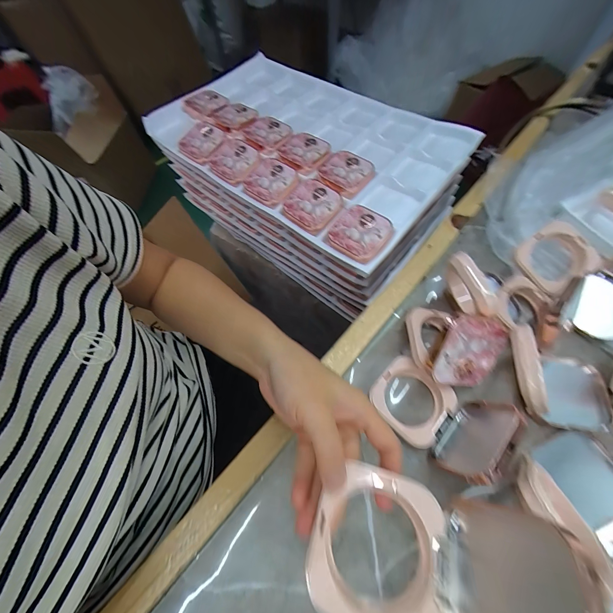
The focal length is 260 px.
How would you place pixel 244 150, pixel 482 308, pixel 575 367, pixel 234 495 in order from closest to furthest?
pixel 234 495 → pixel 482 308 → pixel 575 367 → pixel 244 150

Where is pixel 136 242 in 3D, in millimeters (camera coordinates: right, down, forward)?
(-173, -65, 270)

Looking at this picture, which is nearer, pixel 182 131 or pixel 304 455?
pixel 304 455

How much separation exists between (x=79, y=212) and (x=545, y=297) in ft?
1.655

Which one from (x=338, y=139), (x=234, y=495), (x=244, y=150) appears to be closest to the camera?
(x=234, y=495)

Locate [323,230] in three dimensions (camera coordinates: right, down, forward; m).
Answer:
(0.026, -0.114, 0.397)

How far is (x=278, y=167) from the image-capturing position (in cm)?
44.3

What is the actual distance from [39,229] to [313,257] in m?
0.353

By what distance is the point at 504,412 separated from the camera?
251 millimetres

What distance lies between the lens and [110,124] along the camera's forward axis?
1.416 meters

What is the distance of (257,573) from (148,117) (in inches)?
28.36

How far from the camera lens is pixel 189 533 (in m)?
0.237

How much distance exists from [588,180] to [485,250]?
16.5 cm

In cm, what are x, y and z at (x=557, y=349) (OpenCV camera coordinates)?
(29.6, 5.1, 31.2)

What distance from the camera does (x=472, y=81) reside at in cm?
137.7

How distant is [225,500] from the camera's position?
0.250 m

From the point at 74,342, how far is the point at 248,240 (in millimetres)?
457

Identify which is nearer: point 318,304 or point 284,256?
point 284,256

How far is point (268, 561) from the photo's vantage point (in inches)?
9.52

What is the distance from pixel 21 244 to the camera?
0.548 feet

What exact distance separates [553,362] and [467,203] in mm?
259

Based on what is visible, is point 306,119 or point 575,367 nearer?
point 575,367

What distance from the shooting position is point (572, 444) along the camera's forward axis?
277mm
